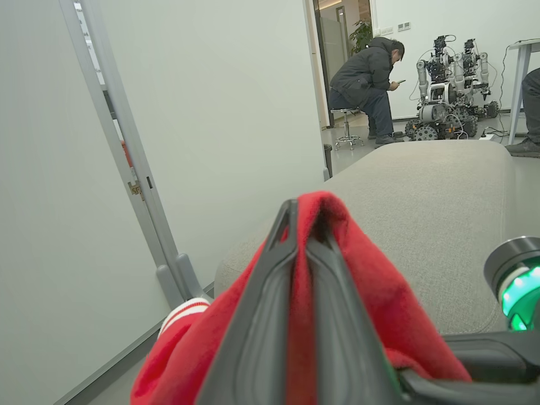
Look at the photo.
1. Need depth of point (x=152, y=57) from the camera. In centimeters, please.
78.9
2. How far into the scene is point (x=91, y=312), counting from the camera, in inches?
28.6
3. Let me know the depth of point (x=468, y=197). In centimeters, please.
58.7
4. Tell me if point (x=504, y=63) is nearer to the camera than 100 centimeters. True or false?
false
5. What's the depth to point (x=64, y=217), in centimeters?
66.9
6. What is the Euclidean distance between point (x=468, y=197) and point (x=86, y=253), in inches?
36.1
